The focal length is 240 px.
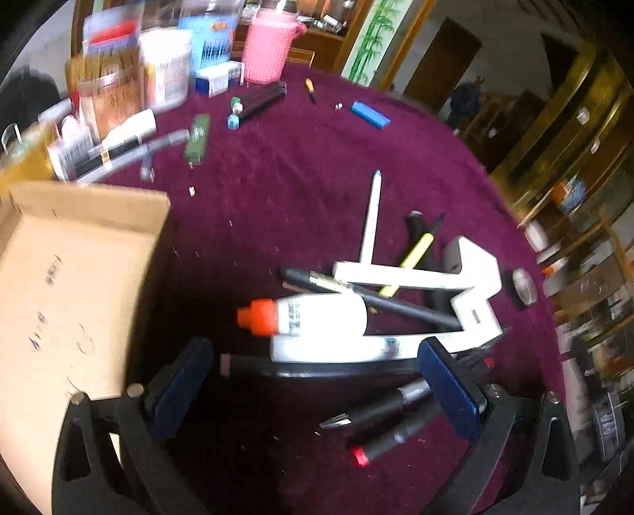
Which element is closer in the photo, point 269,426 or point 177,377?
point 177,377

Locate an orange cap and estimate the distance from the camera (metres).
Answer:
(264, 317), 0.125 metres

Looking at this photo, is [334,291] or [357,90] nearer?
[334,291]

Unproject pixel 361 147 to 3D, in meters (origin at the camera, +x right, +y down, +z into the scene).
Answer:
(0.061, -0.156, 0.288)

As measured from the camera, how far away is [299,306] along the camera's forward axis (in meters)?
0.131

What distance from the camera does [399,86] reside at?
11.053 ft

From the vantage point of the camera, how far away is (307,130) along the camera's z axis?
27.4 centimetres

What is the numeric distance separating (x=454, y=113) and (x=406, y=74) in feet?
5.475

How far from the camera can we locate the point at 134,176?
0.547 feet

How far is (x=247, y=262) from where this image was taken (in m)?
0.159

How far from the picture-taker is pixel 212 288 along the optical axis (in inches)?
5.61

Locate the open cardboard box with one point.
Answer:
(60, 285)

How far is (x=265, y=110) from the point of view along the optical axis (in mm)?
278

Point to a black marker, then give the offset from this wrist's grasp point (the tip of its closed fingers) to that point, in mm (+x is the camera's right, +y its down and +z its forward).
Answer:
[317, 369], offset (1, 19, -10)

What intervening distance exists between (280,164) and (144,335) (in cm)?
18.9

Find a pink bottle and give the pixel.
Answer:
(270, 52)

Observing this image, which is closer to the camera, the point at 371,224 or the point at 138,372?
the point at 138,372

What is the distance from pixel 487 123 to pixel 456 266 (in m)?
3.464

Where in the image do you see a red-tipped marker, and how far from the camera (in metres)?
(396, 436), 0.111 metres

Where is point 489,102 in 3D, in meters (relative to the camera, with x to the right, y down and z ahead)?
(2.183, -2.059, 1.930)

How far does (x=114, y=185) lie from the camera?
0.513 ft

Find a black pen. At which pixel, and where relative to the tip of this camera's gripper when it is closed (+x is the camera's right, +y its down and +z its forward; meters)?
(380,408), offset (0.038, 0.048, -0.009)

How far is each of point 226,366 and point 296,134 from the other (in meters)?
0.258
